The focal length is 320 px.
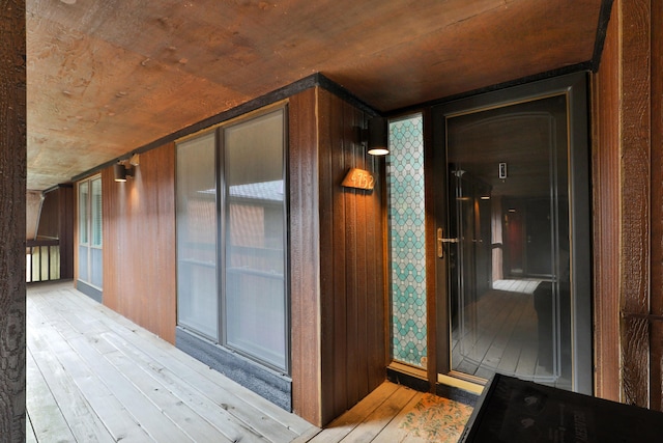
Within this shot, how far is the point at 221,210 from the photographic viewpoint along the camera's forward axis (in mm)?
2701

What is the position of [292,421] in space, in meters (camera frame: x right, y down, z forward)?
(-0.25, 1.27, 2.01)

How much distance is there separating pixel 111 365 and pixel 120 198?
234cm

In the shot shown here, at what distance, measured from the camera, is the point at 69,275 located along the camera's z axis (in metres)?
7.25

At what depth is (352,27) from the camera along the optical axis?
4.84ft

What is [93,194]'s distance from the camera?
532cm

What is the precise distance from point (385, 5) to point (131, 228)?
157 inches

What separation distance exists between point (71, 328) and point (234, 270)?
9.00 ft

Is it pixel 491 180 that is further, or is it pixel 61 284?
pixel 61 284

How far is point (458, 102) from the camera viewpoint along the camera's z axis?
218 cm

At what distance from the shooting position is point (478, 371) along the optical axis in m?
2.16

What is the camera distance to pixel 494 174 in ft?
6.87

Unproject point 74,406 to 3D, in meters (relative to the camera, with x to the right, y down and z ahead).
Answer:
(-1.77, 1.27, 2.19)

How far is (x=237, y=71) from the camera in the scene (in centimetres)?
191

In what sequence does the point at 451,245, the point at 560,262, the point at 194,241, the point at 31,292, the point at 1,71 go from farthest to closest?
1. the point at 31,292
2. the point at 194,241
3. the point at 451,245
4. the point at 560,262
5. the point at 1,71

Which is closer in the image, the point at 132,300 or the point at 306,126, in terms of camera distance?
the point at 306,126

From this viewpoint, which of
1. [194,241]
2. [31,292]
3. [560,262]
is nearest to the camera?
[560,262]

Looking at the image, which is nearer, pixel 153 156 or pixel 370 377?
pixel 370 377

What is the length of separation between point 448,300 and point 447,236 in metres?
0.45

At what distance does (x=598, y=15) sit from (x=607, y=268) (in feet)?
3.55

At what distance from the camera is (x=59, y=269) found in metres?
7.12

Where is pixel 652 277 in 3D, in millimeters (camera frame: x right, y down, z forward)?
(1010, 176, 1002)

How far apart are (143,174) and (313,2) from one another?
3281mm
